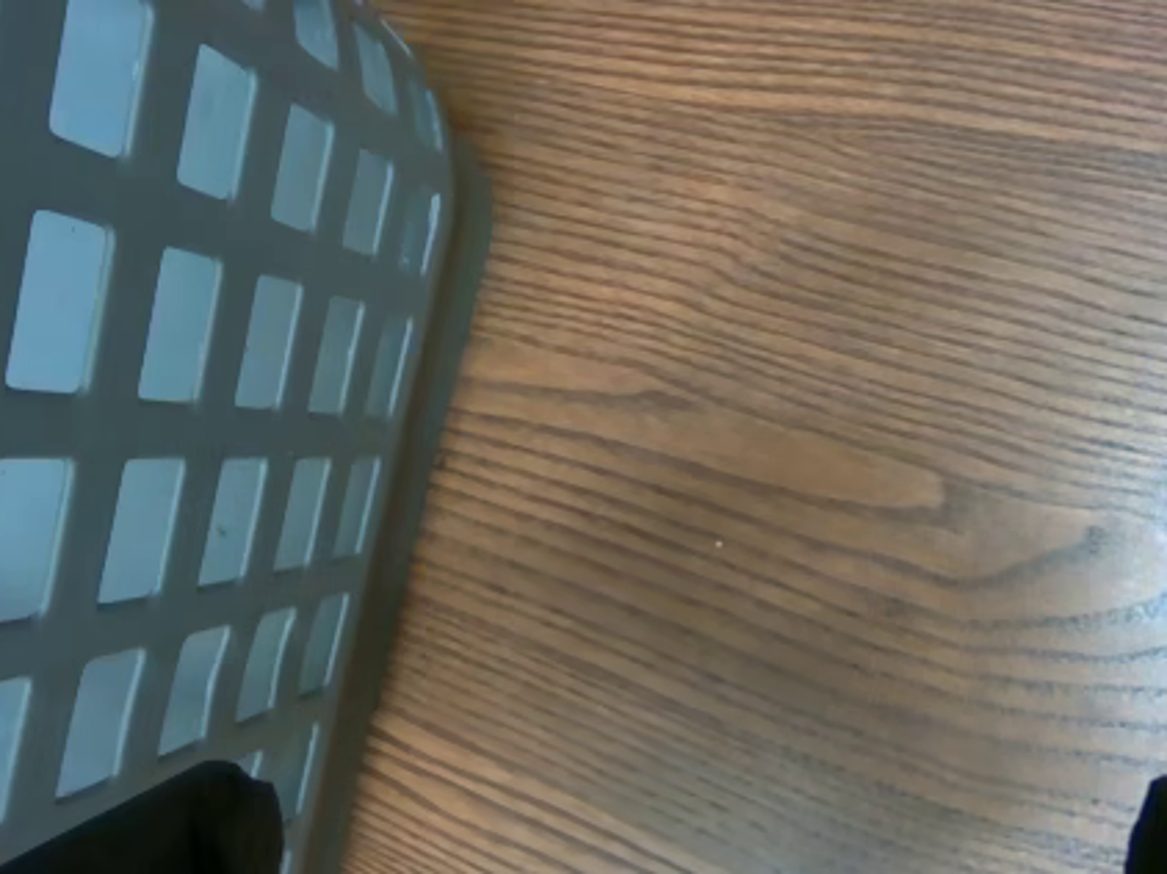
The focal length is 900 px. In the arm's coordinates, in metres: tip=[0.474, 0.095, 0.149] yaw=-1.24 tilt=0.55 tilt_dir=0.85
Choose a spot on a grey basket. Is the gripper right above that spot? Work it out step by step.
Grey basket: pixel (147, 192)
Going straight down, the gripper lands at: (854, 636)
Offset right in the picture ≈ -0.093 m
Offset up in the picture ≈ 0.082 m
Picture right, in the arm's axes = (cos(yaw), sin(yaw)) = (cos(-1.24), sin(-1.24)) = (0.325, -0.946)
Picture up, in the arm's axes = (-sin(yaw), cos(yaw)) = (0.946, 0.325)
Move = offset right · picture right + offset up · picture up = -0.093 · (0.325, -0.946) + 0.082 · (0.946, 0.325) = (0.047, 0.115) m
New position = tip + move = (0.474, 0.095) + (0.047, 0.115) = (0.521, 0.210) m
Length of the move = √(0.047² + 0.115²) = 0.124 m
Lined up (within 0.02 m)? 0.124 ≥ 0.02, so no
